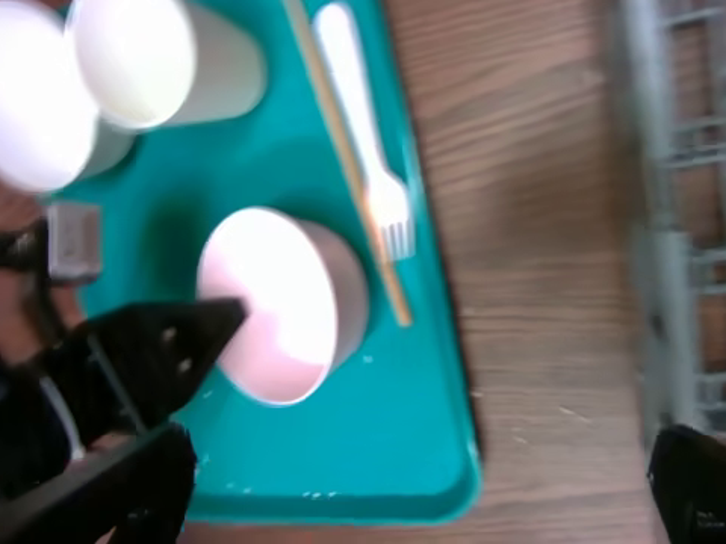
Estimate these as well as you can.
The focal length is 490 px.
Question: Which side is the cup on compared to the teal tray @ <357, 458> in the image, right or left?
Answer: left

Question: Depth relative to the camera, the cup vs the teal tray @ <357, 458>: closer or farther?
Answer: closer

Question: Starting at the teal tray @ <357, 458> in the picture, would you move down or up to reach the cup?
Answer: up

